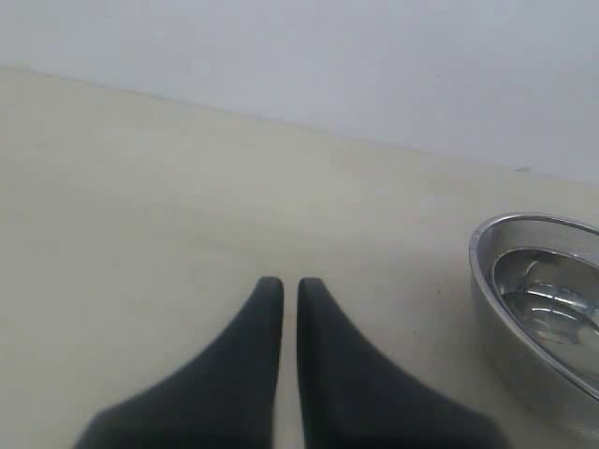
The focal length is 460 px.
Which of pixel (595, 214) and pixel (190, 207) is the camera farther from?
Pixel (595, 214)
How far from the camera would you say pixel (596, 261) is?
Approx. 41.2 centimetres
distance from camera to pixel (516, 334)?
Approx. 29.6 centimetres
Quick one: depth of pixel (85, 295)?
Approx. 34.4 centimetres
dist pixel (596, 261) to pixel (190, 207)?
Approx. 38.0 centimetres
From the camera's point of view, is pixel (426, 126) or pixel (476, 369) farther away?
Pixel (426, 126)
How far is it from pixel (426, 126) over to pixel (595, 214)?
Approx. 25.3 centimetres
